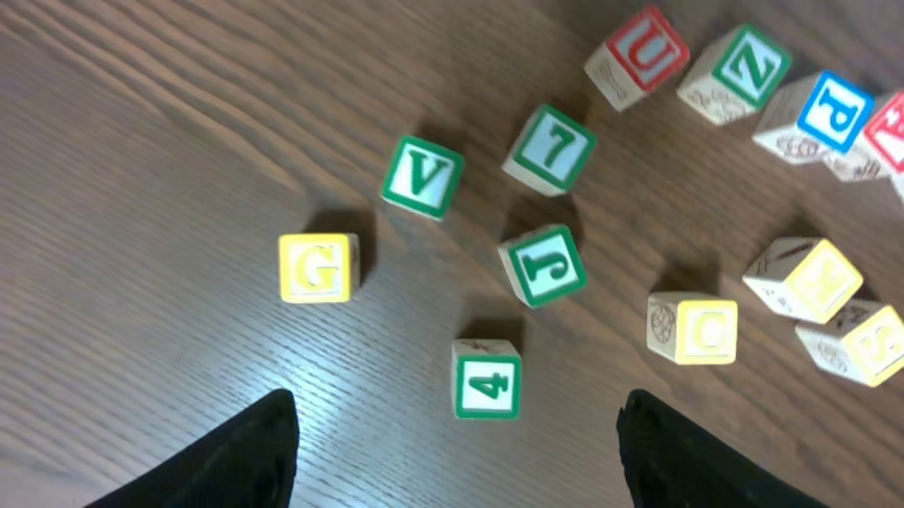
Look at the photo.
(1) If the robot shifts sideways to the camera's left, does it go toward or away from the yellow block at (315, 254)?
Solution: Toward.
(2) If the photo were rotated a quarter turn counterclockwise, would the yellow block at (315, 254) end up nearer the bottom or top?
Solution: Bottom.
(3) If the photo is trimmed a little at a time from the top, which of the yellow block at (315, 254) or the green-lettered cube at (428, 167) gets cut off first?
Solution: The green-lettered cube.
